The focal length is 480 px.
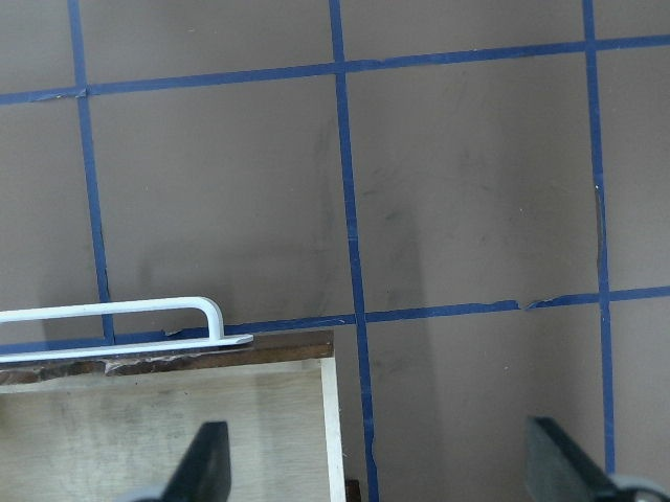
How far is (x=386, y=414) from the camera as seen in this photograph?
1.575 ft

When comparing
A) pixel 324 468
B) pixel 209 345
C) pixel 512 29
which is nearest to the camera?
pixel 209 345

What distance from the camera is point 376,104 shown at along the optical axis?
460mm

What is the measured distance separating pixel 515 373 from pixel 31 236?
0.490m

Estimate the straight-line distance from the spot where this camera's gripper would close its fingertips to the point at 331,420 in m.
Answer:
0.174

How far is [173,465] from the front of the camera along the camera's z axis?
359mm

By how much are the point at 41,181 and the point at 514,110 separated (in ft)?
1.501

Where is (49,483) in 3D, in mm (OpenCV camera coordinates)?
(-228, 184, 375)

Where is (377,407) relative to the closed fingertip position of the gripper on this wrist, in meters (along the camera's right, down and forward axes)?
(0.025, 0.098, 0.320)

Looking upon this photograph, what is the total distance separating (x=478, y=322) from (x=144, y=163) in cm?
35.7

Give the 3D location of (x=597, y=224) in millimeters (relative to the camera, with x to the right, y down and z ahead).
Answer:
(249, -23, 469)

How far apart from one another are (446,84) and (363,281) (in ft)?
0.671

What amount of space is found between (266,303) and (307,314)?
0.041 meters

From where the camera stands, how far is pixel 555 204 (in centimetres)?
46.8

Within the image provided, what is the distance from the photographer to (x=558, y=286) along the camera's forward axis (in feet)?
1.552

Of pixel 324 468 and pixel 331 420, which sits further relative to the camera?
pixel 324 468

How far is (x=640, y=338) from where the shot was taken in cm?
47.7

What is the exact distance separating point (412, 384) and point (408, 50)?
1.058ft

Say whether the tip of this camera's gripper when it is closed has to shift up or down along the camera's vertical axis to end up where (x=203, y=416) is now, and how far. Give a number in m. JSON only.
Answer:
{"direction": "down", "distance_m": 0.065}

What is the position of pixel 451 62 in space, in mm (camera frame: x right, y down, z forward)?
(105, -176, 458)

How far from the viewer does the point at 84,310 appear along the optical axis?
32.2 cm

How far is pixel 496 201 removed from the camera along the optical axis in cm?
46.7

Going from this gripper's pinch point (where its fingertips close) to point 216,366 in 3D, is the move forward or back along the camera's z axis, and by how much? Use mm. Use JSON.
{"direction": "forward", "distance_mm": 135}

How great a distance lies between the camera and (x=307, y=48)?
0.456 meters

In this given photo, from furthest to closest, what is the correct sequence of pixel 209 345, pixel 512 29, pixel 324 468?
pixel 512 29
pixel 324 468
pixel 209 345

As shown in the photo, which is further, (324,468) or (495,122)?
(495,122)

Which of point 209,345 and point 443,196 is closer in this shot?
point 209,345
